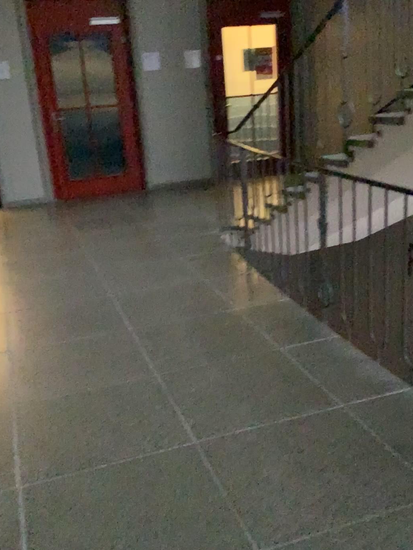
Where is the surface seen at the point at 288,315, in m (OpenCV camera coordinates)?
(0.50, 0.24, 3.84)

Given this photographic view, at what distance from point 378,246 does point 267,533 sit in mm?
1532

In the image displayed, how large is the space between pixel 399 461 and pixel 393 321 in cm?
77

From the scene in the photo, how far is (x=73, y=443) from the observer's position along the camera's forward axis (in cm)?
266

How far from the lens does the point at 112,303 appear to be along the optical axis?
4.26 m

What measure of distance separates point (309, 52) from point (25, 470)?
11.4ft

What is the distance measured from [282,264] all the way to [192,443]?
170 cm

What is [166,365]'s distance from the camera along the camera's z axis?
10.9ft

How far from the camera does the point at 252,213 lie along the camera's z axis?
4.39 metres

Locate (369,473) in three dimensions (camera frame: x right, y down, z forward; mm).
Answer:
(602, 734, 2333)

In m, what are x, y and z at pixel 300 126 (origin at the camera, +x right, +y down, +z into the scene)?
(0.72, -1.13, 4.78)

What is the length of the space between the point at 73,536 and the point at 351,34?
343cm

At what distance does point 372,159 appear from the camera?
4191 millimetres

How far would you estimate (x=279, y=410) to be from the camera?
2.81 meters

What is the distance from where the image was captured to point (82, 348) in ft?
11.8

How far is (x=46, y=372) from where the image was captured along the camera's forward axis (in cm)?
333

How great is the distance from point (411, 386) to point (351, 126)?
2069 mm

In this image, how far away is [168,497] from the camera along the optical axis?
2.29 meters
